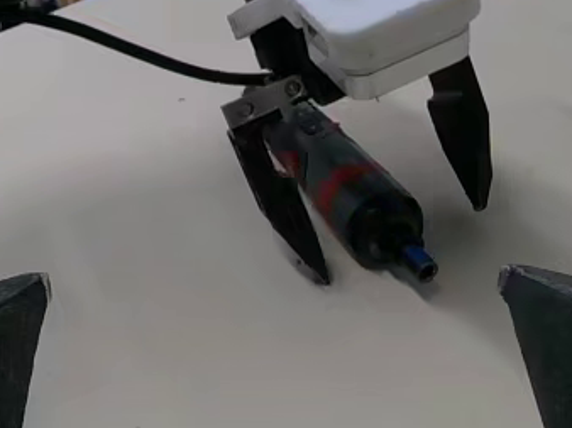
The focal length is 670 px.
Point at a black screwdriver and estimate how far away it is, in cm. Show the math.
Location: (369, 210)
Edges: (328, 222), (386, 172)
Apparent span = √((386 − 328)² + (222 − 172)²) = 77 px
Physical span ≈ 3.3 cm
Depth = focal length × physical span ÷ apparent span = 670 × 3.3 ÷ 77 = 28.7 cm
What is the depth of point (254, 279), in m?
0.32
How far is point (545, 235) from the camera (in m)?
0.29
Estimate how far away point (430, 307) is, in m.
0.28
